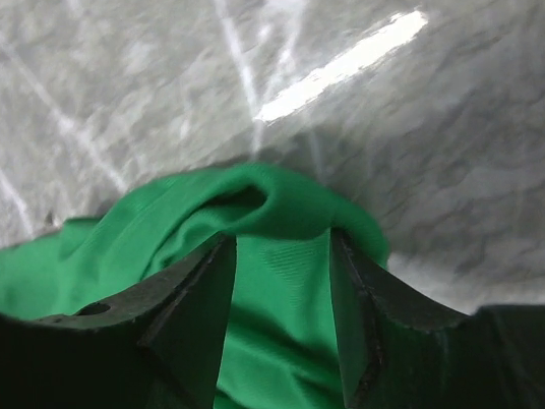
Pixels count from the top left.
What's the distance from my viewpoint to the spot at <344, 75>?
It's about 12.3 cm away.
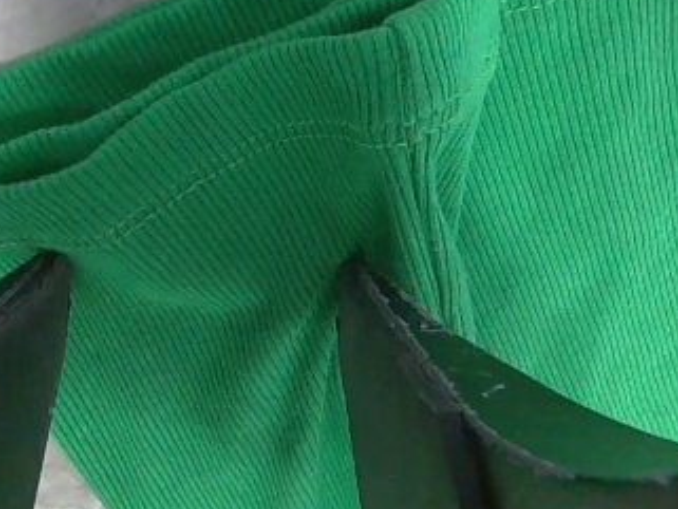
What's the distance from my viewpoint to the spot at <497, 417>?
It's about 8.4 cm away.
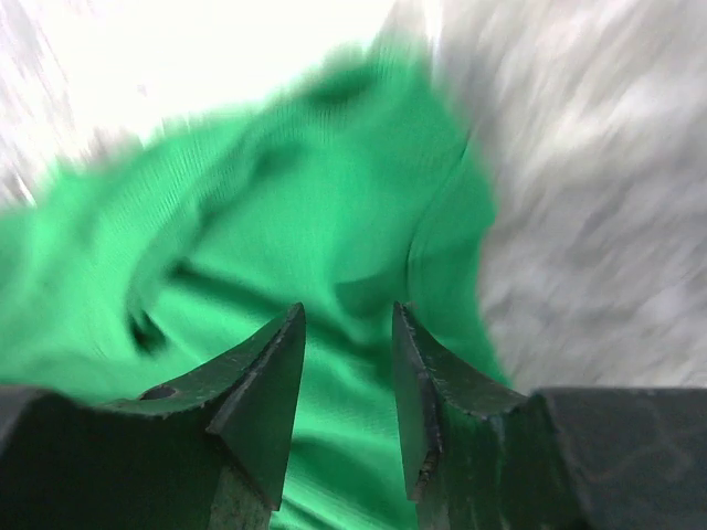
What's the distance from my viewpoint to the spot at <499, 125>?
It's about 12.7 cm away.
